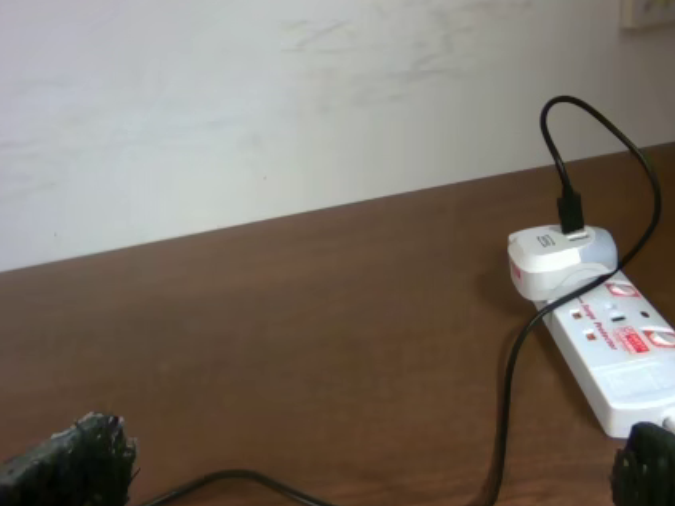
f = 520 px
line length the spot at column 659, row 184 to the spot at column 572, row 355 (mm)	305
the spot at column 350, row 497 distance to camera (mm)	281
depth at the spot at column 272, row 476 (mm)	305
camera range to the spot at column 150, row 125 (mm)	586
the spot at column 214, row 154 distance to camera (mm)	601
the spot at column 659, row 184 camera distance (mm)	509
